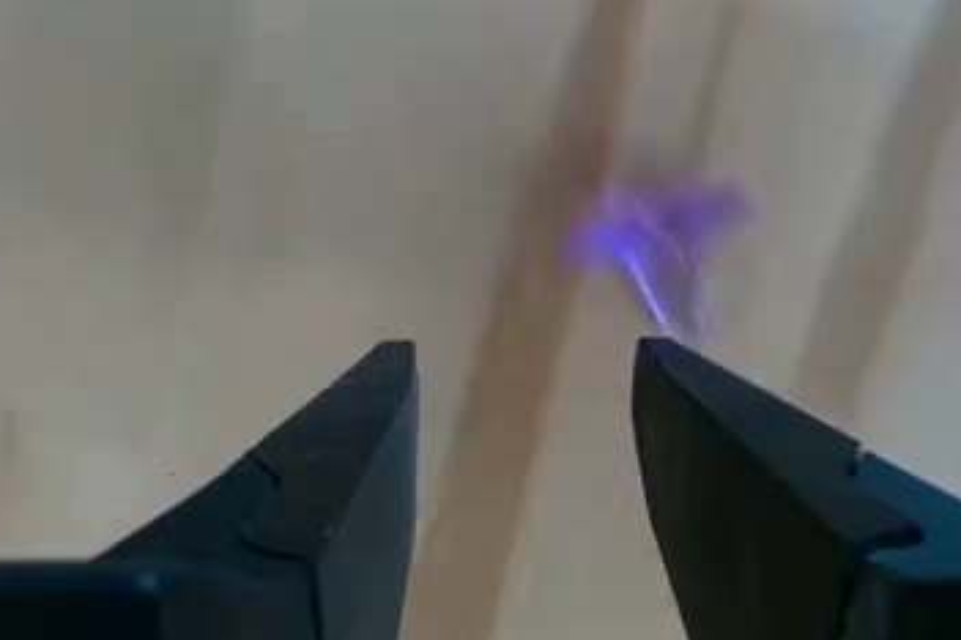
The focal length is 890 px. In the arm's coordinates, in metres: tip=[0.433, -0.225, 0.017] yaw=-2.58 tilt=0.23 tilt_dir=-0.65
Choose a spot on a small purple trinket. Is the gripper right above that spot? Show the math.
Small purple trinket: pixel (650, 239)
Going straight down, the gripper lands at: (540, 334)
Offset right in the picture: about 0.015 m
Offset up in the picture: about 0.015 m
Picture right, in the arm's axes = (cos(yaw), sin(yaw)) = (cos(-2.58), sin(-2.58)) = (-0.846, -0.533)
Picture up, in the arm's axes = (-sin(yaw), cos(yaw)) = (0.533, -0.846)
Move = offset right * picture right + offset up * picture up = 0.015 * (-0.846, -0.533) + 0.015 * (0.533, -0.846) = (-0.005, -0.021) m
New position = tip + move = (0.433, -0.225) + (-0.005, -0.021) = (0.428, -0.246) m
Length of the move = sqrt((-0.005)^2 + (-0.021)^2) = 0.022 m
Lined up (within 0.02 m)? 0.022 >= 0.02, so no
